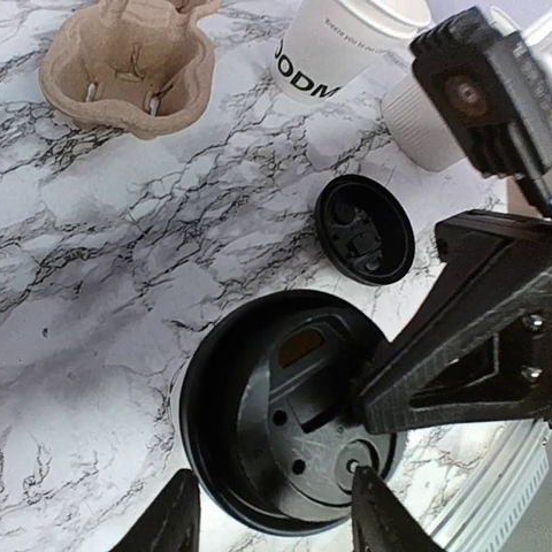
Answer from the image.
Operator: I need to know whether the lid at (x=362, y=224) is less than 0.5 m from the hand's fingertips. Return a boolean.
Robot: true
